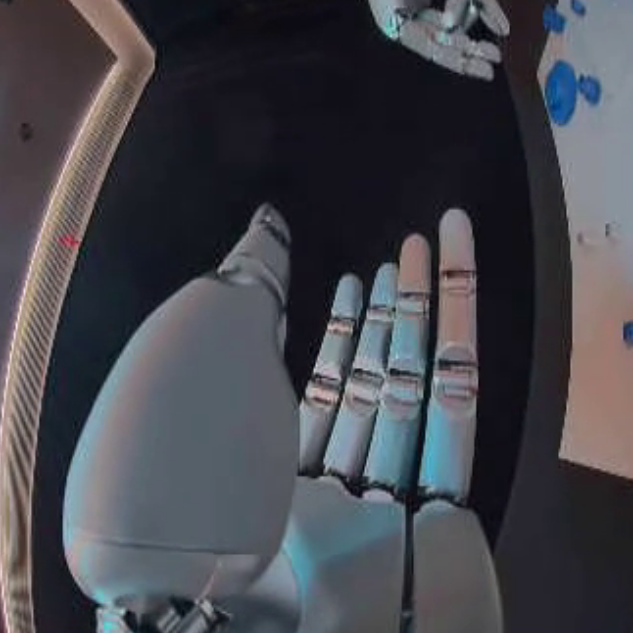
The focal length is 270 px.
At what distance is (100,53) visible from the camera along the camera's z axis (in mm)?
976

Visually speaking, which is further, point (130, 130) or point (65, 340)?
point (130, 130)

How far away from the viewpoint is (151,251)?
784 mm

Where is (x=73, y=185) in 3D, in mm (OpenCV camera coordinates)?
(-1190, -551, 901)

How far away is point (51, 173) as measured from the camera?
2.639 feet

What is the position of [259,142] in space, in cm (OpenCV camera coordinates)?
(-17.2, -46.1, 79.2)

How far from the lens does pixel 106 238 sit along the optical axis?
2.891ft

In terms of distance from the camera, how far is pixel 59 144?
0.829 meters

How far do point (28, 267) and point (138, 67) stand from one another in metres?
1.282

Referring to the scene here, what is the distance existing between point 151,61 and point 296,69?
51.54 inches

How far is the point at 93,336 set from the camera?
2.471 ft

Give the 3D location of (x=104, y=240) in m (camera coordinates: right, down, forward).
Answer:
(-0.890, -0.272, 0.880)

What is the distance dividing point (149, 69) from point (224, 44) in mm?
710

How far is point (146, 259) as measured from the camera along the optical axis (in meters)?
0.781

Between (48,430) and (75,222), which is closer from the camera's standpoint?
(48,430)

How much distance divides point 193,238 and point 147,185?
410mm

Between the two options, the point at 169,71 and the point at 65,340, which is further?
the point at 169,71

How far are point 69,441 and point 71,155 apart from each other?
115.2 cm

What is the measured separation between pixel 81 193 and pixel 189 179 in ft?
2.396

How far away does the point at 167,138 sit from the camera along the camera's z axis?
3.122 ft

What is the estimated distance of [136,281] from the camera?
76.5cm
